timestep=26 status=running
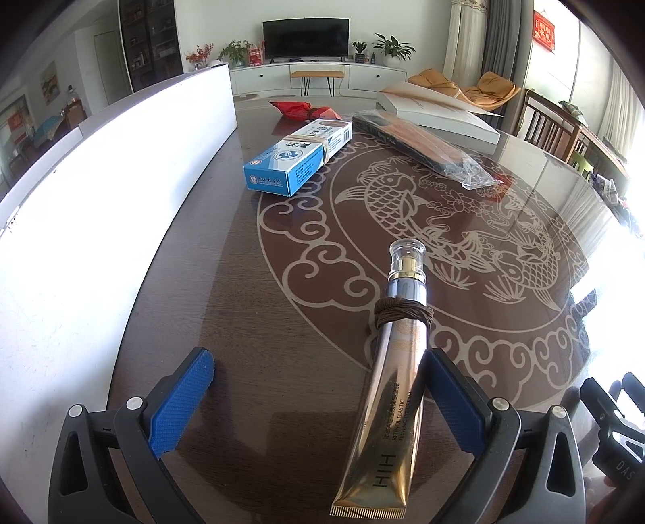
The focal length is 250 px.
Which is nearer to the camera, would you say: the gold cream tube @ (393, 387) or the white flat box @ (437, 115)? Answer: the gold cream tube
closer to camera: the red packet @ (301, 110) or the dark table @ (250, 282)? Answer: the dark table
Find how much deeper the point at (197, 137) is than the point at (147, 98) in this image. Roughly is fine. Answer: about 9 cm
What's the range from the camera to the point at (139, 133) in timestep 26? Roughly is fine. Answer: about 11 cm
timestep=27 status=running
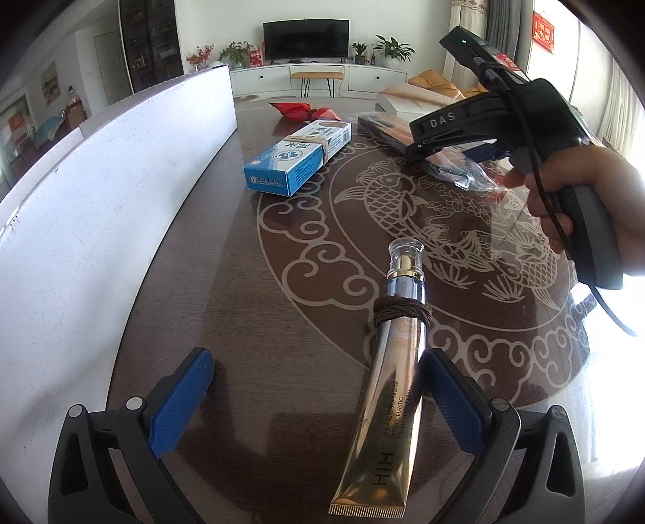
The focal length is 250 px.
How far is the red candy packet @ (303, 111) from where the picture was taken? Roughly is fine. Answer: about 28 cm
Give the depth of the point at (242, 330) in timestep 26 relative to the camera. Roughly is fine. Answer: about 13 cm
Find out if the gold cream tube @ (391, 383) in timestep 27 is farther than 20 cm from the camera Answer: no
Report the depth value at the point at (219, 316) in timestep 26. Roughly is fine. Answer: about 13 cm
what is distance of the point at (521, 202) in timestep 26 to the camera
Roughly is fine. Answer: about 21 cm
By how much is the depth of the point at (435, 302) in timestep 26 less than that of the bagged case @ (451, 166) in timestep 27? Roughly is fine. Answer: 7 cm
